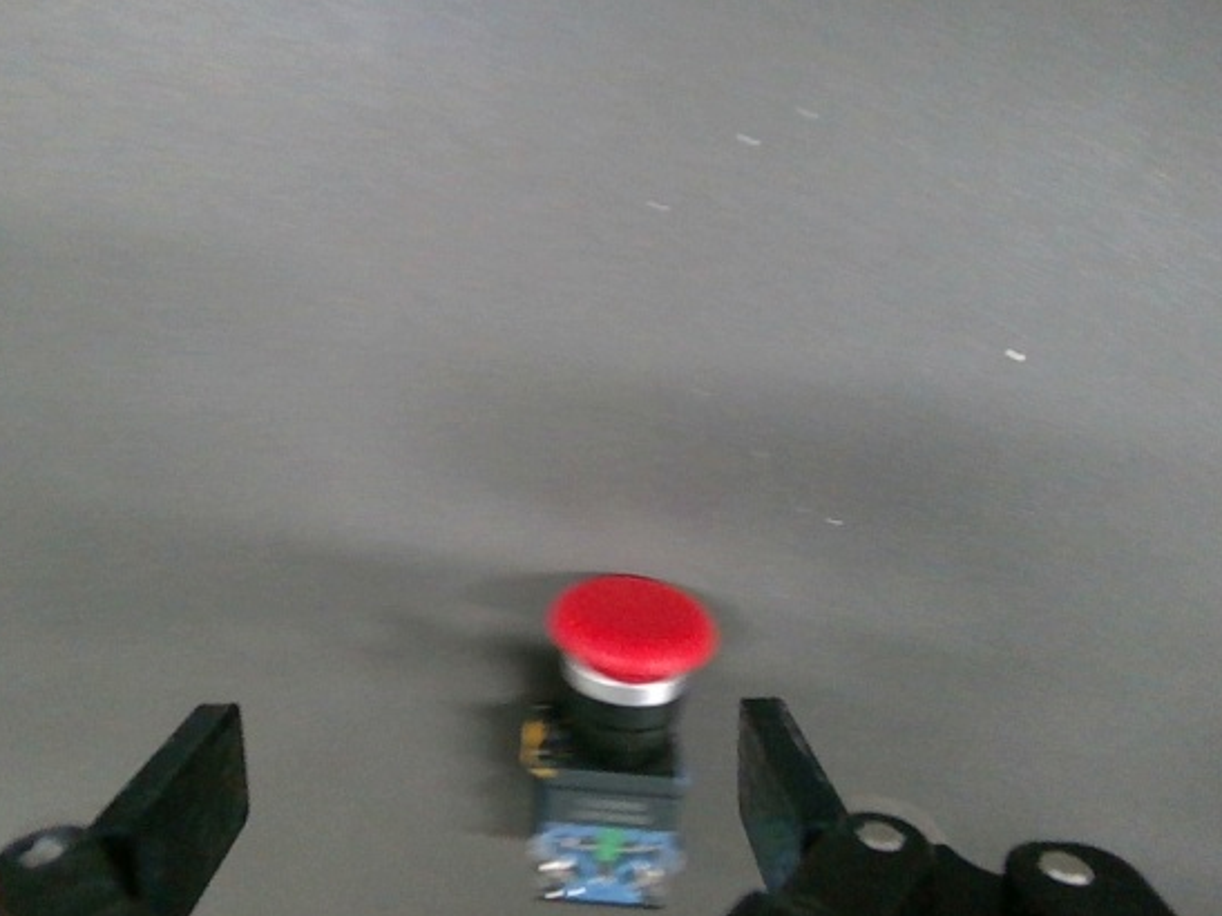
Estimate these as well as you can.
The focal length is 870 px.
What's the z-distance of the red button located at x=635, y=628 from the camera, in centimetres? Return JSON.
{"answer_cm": 20.3}
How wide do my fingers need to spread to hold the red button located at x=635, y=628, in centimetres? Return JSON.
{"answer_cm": 3.8}
